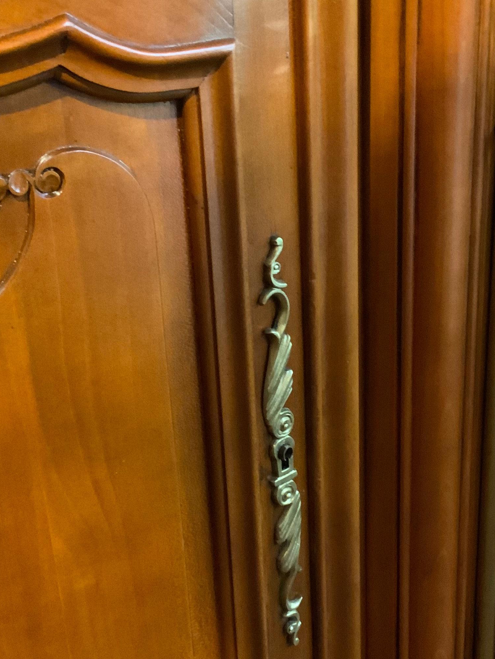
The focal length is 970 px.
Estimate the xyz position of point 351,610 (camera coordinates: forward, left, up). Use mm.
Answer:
(629, -68, -185)

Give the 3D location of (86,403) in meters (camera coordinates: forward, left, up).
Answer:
(0.48, 0.08, -0.04)

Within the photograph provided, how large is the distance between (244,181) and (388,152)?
0.09 m

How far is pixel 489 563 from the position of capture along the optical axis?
0.65 m

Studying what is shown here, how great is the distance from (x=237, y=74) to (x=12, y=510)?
0.24 metres

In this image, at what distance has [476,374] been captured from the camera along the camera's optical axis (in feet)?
1.96

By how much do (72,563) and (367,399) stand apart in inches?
8.2

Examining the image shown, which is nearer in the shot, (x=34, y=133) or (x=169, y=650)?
(x=34, y=133)

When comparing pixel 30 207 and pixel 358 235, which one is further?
pixel 358 235

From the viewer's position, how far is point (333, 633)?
0.63 m

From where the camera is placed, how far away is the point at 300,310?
1.76 feet

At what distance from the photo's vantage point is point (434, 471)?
60 cm

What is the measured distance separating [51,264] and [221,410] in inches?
5.0

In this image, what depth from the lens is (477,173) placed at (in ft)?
1.79

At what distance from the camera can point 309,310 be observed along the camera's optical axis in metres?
0.54

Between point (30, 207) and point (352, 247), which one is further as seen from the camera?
point (352, 247)

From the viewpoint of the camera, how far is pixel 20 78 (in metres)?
0.42

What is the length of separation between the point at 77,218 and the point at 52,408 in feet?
0.31

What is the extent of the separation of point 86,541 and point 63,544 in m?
0.01

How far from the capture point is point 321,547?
0.60 m

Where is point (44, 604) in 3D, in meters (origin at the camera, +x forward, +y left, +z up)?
(0.50, 0.11, -0.14)
